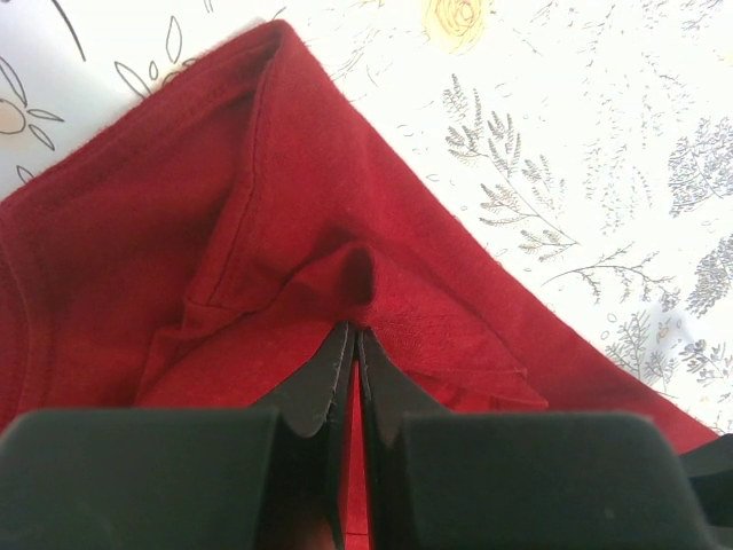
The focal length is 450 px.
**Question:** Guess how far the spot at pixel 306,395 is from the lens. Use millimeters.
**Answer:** It's 86 millimeters away.

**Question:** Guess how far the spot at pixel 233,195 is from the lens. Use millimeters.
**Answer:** It's 121 millimeters away.

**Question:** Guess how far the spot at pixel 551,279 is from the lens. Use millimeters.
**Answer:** It's 215 millimeters away.

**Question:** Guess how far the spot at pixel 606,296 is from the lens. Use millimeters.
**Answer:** It's 241 millimeters away.

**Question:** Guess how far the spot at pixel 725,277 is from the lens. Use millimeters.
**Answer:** It's 290 millimeters away.

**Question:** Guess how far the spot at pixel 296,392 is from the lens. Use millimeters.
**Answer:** It's 87 millimeters away.

